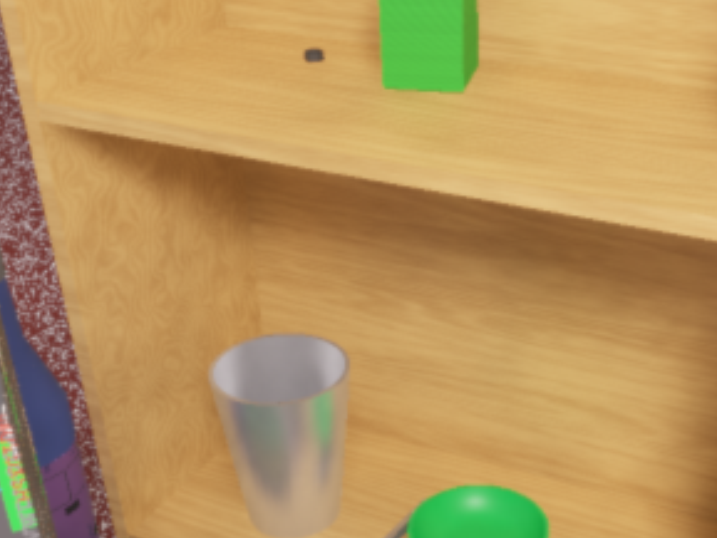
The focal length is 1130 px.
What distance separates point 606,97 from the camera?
570 millimetres

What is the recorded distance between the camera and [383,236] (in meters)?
0.723

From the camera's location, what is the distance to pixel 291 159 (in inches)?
20.78

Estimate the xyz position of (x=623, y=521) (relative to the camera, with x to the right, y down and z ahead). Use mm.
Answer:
(167, 160, 690)

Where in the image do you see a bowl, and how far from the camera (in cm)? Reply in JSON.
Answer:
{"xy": [477, 531], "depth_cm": 68.6}

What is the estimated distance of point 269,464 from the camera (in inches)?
26.22

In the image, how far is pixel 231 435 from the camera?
2.197ft

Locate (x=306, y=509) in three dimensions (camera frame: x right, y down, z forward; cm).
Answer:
(-3.2, 14.7, 68.7)

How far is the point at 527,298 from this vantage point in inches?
27.05

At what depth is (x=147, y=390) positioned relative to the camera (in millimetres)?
707

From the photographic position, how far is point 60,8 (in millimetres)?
597
